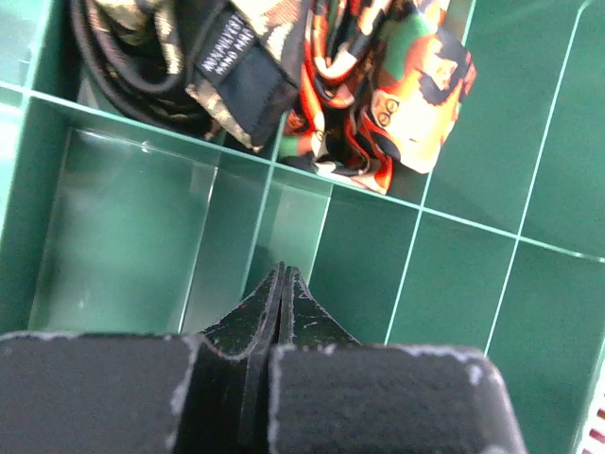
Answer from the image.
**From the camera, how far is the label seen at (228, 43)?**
Roughly 11.1 cm from the viewpoint.

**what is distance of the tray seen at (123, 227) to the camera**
Looks like 18.9 cm.

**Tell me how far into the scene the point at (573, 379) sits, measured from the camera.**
Close to 17.9 cm.

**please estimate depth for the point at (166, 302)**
The point at (166, 302) sits about 20.1 cm away.

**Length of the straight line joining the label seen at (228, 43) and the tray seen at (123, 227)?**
Close to 11.8 cm.

